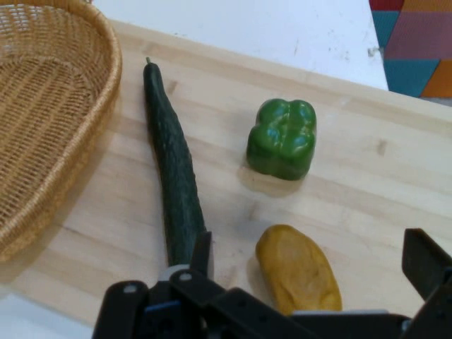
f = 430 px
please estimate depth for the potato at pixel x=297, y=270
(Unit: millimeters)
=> 344mm.
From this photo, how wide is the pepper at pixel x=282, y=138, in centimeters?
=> 5.9cm.
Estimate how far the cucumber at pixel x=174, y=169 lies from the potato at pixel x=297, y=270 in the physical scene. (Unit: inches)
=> 5.9in.
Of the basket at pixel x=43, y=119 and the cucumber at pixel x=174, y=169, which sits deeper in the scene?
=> The basket.
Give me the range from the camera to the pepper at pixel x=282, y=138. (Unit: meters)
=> 0.379m.
